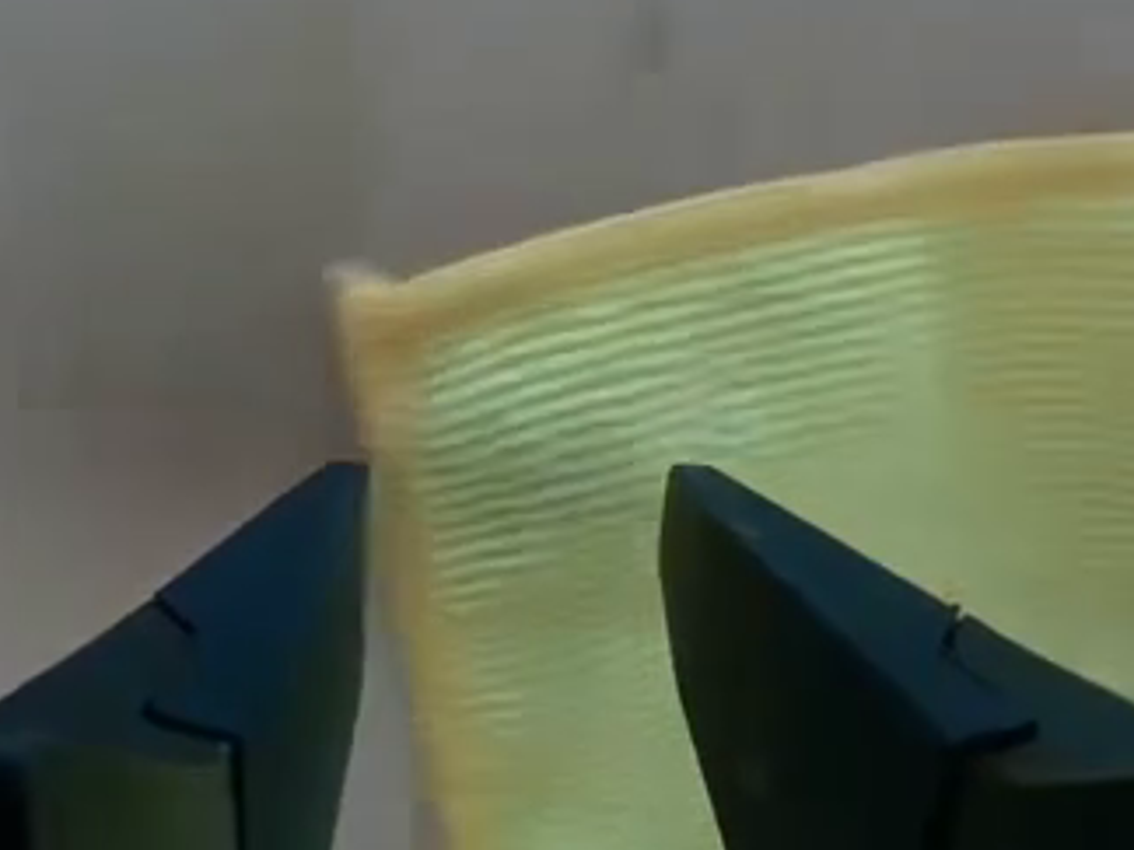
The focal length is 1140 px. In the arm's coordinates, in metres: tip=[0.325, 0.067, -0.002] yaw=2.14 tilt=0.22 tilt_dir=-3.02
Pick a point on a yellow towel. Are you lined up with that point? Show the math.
Yellow towel: at (869, 414)
Spot straight below the gripper: (512, 499)
Error right in the image ~ 0.038 m
Error up in the image ~ 0.008 m
Image right, in the arm's axes = (cos(yaw), sin(yaw)) = (cos(2.14), sin(2.14)) = (-0.539, 0.842)
Image up, in the arm's axes = (-sin(yaw), cos(yaw)) = (-0.842, -0.539)
Move = error right * image right + error up * image up = 0.038 * (-0.539, 0.842) + 0.008 * (-0.842, -0.539) = (-0.027, 0.028) m
Goal = tip + move = (0.325, 0.067) + (-0.027, 0.028) = (0.298, 0.095) m
Length of the move = sqrt((-0.027)**2 + 0.028**2) = 0.039 m
Lined up (within 0.02 m)? 0.039 >= 0.02, so no
